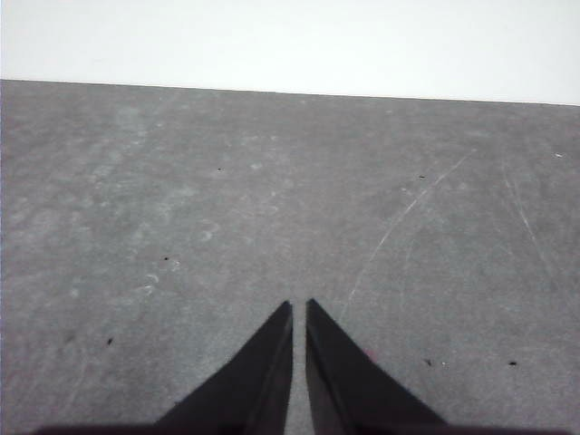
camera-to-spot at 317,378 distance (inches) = 3.7
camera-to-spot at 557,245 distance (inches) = 14.6
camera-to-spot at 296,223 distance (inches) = 15.2
